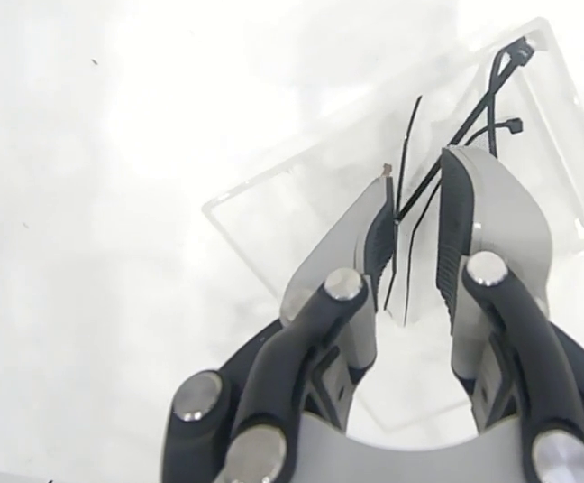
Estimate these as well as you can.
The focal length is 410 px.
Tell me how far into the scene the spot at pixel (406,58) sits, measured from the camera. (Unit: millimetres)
114
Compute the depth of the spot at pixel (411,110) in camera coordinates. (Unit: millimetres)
122
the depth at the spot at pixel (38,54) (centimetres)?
15.3
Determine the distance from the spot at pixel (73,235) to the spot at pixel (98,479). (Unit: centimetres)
15.3
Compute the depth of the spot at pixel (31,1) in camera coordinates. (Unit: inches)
5.6
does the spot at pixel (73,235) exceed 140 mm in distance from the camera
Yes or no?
yes
